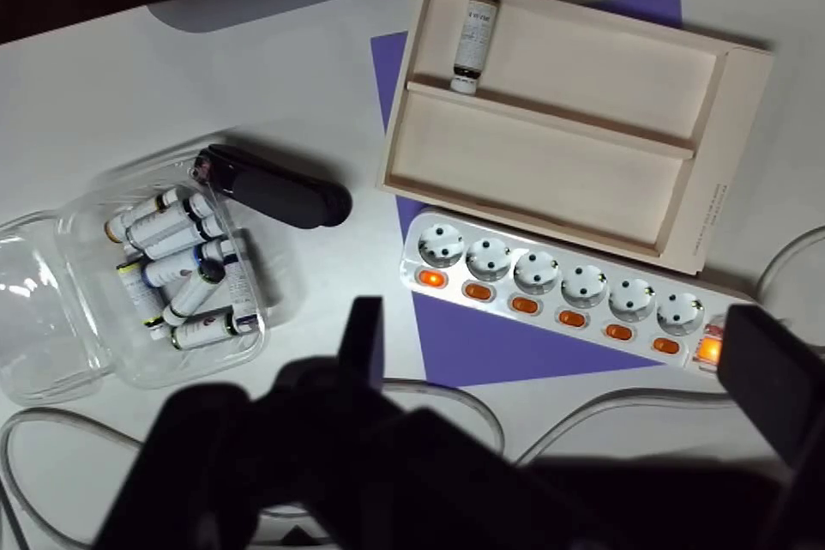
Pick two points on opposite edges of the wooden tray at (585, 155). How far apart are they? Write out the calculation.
Physical size: about 28.5 cm
Edge pixels: (399, 80), (736, 164)
Size in the image = sqrt((736 - 399)^2 + (164 - 80)^2) = 347 px
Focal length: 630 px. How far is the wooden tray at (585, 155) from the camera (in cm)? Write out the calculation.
Depth = focal length * physical size / size in the image = 630 * 28.5 / 347 = 51.7 cm
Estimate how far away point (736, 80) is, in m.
0.503
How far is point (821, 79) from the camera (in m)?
0.521
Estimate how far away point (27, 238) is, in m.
0.604
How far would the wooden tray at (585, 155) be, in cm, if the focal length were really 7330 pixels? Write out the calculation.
Depth = focal length * physical size / size in the image = 7330 * 28.5 / 347 = 602.0 cm
